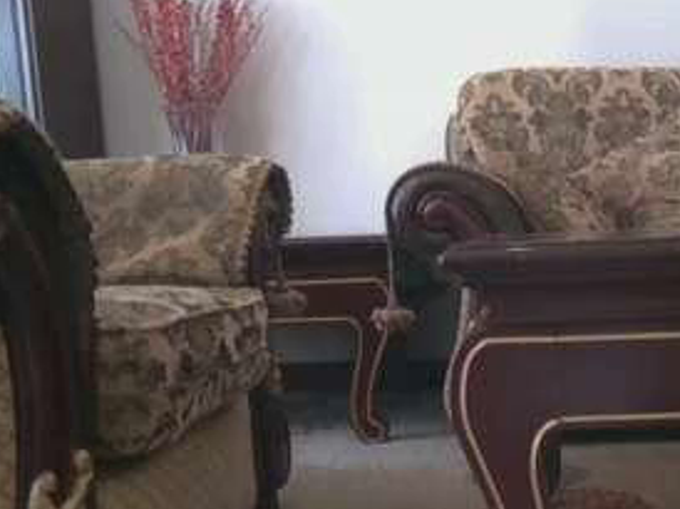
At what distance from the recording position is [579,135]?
274.0cm

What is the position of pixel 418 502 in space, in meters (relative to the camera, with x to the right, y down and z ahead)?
(0.148, 0.475, 1.843)

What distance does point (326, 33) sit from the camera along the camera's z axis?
321.1 cm

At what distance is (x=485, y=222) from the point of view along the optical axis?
215.7 centimetres

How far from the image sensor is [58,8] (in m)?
3.112

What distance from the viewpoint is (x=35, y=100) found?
294.1 cm

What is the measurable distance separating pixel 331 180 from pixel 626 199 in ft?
3.489

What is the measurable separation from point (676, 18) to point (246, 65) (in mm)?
1355

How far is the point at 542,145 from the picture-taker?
2.746 m

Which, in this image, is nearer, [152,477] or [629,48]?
[152,477]

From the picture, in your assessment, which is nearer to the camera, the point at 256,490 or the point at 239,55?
the point at 256,490

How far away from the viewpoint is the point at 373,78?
319.0 cm

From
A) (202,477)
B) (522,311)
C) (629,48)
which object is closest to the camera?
(522,311)

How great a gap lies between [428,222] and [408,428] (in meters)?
0.596

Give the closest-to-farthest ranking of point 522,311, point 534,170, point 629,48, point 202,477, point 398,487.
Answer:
point 522,311 → point 202,477 → point 398,487 → point 534,170 → point 629,48

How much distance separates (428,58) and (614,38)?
58.6cm

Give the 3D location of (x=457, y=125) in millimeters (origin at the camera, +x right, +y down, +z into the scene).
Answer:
(343, -368, 2845)

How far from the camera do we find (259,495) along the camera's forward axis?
69.36 inches

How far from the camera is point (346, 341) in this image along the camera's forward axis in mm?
3030

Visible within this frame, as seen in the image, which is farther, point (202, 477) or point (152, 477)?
point (202, 477)

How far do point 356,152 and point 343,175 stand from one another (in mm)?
81

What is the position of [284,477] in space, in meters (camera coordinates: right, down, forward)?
(-0.103, 0.421, 1.852)

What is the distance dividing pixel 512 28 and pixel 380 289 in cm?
116.9
